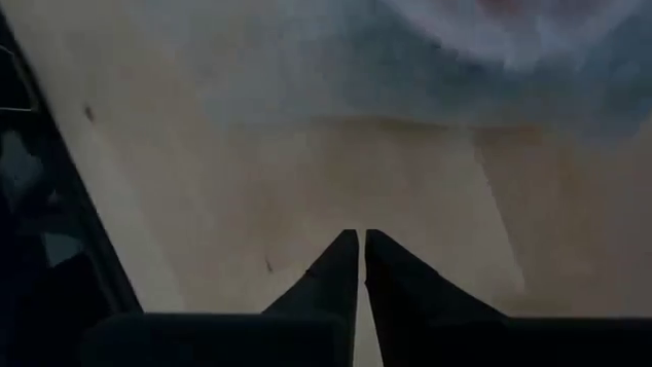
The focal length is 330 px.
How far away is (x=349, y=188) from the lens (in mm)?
212

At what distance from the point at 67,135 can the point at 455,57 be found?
0.836 ft

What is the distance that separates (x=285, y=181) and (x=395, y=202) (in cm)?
7.1

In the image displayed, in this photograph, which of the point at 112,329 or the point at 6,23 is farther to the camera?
the point at 6,23

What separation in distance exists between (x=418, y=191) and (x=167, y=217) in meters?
0.165

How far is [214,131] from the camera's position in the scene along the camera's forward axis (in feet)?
0.704

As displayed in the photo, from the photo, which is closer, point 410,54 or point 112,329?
point 112,329

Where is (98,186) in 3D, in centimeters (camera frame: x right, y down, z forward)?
(-15.3, 0.2, 22.4)

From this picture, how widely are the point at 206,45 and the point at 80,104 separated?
0.306ft

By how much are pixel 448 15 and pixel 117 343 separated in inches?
8.75

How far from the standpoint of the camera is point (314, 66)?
206mm

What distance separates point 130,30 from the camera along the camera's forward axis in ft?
0.696

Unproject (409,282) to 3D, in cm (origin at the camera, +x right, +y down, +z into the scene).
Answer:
(1.7, 2.0, 6.8)

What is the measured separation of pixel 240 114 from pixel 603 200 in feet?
0.759

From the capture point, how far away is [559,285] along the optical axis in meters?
0.208

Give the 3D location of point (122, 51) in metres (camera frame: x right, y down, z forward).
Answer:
(-0.130, -0.084, 0.214)

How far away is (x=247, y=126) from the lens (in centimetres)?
21.3

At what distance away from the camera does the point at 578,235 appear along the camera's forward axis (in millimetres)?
204

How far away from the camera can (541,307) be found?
0.210 meters

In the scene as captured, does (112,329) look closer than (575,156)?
Yes

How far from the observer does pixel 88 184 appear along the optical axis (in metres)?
0.224
